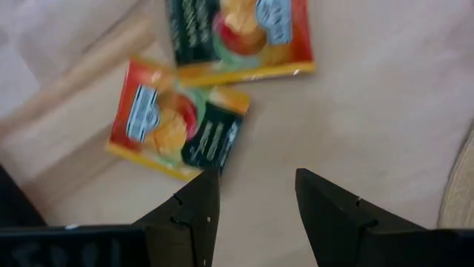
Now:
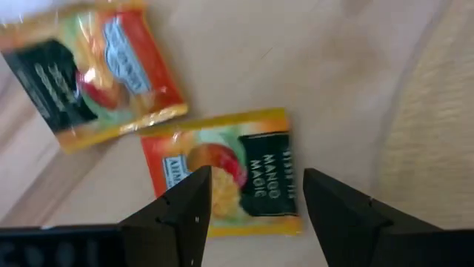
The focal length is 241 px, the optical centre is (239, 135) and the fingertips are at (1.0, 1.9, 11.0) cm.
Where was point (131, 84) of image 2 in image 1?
[273, 33]
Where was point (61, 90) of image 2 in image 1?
[199, 26]
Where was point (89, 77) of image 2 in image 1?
[229, 20]
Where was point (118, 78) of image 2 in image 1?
[263, 26]
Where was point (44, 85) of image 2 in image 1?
[184, 18]
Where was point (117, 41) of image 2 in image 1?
out of view
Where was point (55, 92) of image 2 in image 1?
[195, 26]
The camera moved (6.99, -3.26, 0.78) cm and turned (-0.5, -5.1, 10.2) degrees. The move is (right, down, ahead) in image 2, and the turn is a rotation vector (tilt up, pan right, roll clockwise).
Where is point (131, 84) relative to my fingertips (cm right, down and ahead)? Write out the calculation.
Match in image 1: (273, 33)
Lens distortion: small
With the camera's turn undone = (273, 33) rotated by (0.5, 5.1, -10.2) degrees = (276, 23)
Disparity in x = 276 - 131 = 145 px
Pixels from centre = 276 - 239 = 37 px
Depth = (focal length * move right - pixels from centre * move ahead) / disparity = (241 * 6.99 - 37 * 0.78) / 145 = (1684.59 - 28.86) / 145 = 1655.73 / 145 = 11.4 cm
Right of the camera = (x - centre x) * depth / focal length = (131 - 239) * 11.4 / 241 = -5.1 cm
Down from the camera = (y - centre y) * depth / focal length = (84 - 135) * 11.4 / 241 = -2.4 cm
From the fingertips = (right, down, depth) - fingertips = (-5.1, -2.4, 11.4) - (1.0, 1.9, 11.0) = (-6.1, -4.3, 0.4) cm
Would the fingertips close on that exact spot? no
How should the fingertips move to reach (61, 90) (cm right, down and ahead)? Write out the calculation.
Match in image 1: (199, 26)
Lens distortion: small
With the camera's turn undone = (199, 26) rotated by (0.5, 5.1, -10.2) degrees = (202, 32)
Disparity in x = 202 - 61 = 141 px
Pixels from centre = 202 - 239 = -37 px
Depth = (focal length * move right - pixels from centre * move ahead) / disparity = (241 * 6.99 - (-37) * 0.78) / 141 = (1684.59 - (-28.86)) / 141 = 1713.45 / 141 = 12.2 cm
Right of the camera: about -9.2 cm
Down from the camera: about -2.3 cm
From the fingertips = (right, down, depth) - fingertips = (-9.2, -2.3, 12.2) - (1.0, 1.9, 11.0) = (-10.2, -4.2, 1.2) cm
Would the fingertips close on that exact spot? no
